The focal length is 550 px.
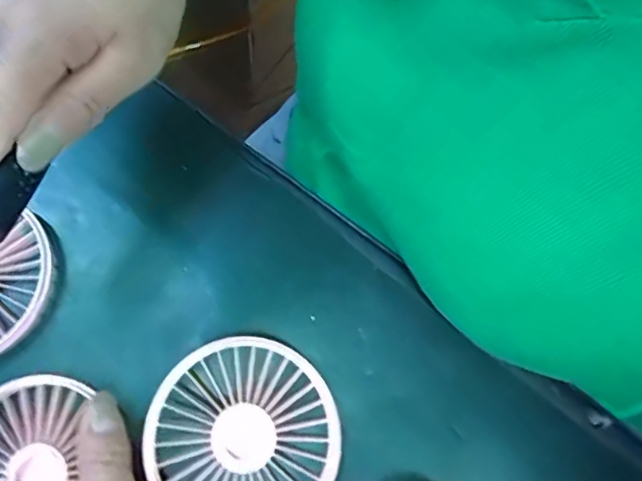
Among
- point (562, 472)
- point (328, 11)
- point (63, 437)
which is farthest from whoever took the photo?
point (562, 472)

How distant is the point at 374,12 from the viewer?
0.717 feet

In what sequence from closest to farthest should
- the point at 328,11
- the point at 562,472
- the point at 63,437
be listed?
the point at 328,11, the point at 63,437, the point at 562,472

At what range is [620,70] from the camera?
6.39 inches

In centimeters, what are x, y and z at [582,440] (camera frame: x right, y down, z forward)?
(12.8, 9.7, 30.3)

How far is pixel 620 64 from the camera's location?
6.37 inches

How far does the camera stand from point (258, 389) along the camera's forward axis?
0.275 metres

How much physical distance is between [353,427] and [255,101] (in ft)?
2.120

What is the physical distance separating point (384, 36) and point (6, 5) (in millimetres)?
150

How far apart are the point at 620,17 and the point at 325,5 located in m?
0.117

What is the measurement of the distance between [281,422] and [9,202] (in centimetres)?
16.0

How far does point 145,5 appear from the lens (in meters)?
0.201

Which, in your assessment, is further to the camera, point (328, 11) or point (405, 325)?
point (405, 325)

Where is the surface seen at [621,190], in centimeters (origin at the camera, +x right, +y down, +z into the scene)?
(9.2, -1.6, 17.8)

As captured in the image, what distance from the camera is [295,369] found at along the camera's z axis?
281 mm

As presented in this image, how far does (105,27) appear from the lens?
19.6cm

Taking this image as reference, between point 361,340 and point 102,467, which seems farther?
point 361,340

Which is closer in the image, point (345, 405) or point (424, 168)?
point (424, 168)

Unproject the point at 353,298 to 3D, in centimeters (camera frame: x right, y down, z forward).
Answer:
(1.6, 2.9, 29.9)

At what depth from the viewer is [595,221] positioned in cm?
19.1

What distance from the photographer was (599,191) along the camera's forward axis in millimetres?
183

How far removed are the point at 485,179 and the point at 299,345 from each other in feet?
0.424
